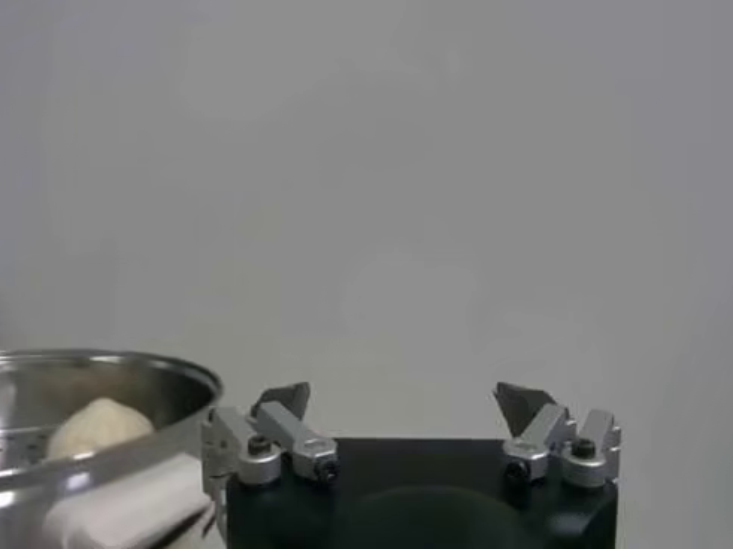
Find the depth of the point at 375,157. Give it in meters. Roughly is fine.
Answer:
0.58 m
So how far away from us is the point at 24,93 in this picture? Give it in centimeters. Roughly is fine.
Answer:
88 cm
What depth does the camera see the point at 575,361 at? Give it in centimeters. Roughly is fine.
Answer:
47 cm
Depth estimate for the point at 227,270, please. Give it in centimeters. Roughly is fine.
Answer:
68 cm
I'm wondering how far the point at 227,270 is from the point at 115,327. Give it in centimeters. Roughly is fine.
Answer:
23 cm
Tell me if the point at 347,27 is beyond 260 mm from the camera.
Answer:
Yes
